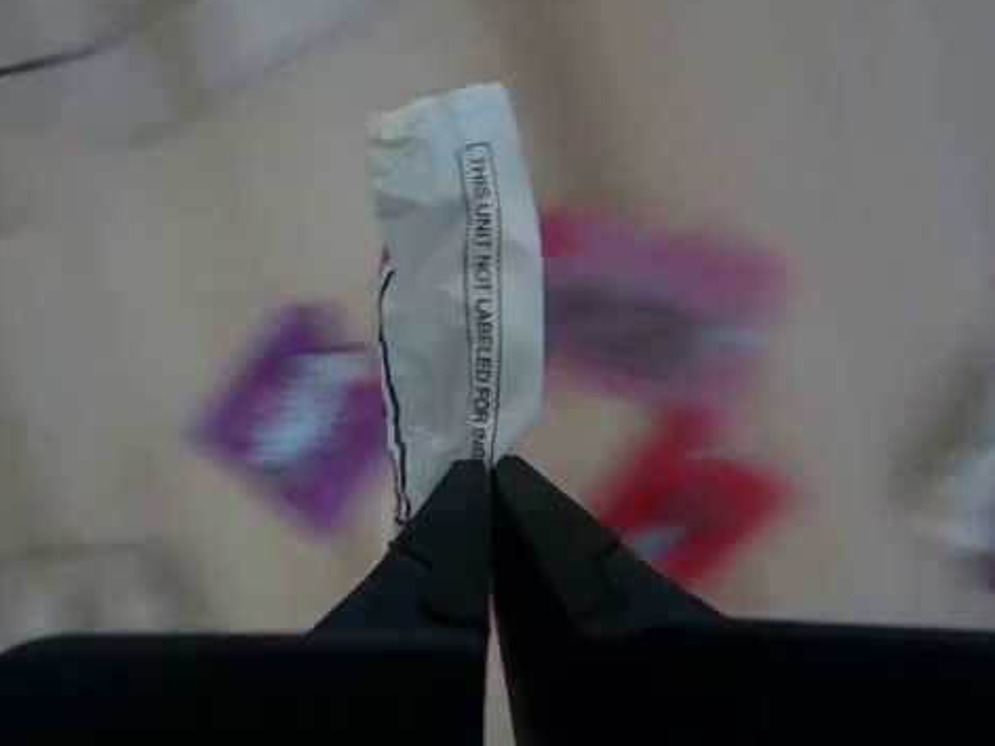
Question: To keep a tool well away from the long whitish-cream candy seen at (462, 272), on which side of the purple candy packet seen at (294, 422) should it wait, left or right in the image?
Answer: Left

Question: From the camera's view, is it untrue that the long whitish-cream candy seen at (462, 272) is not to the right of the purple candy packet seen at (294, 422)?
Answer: Yes

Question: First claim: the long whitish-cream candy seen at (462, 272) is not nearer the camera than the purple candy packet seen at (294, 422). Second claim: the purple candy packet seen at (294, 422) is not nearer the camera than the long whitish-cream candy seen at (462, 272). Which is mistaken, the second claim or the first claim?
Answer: The first claim

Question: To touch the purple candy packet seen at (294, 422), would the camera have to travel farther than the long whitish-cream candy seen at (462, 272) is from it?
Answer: Yes

